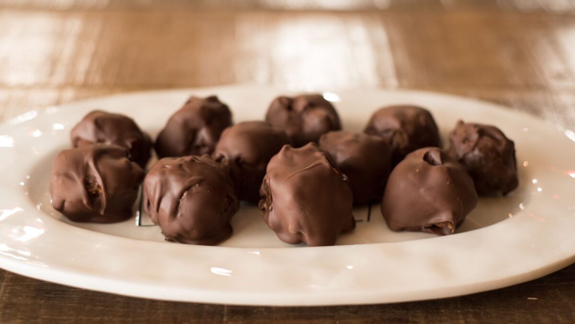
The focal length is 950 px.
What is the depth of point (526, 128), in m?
0.42
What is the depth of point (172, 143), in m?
0.39
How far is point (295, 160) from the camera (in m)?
0.35
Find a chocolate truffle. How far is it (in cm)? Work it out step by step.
Pixel: (306, 197)
Edge pixels: (282, 149), (330, 244)
Size in the image = √((330 - 282)² + (244 - 149)²) = 106 px
True size ≈ 3.9 cm
Distance = focal length · true size / size in the image = 950 · 3.9 / 106 = 35.0 cm
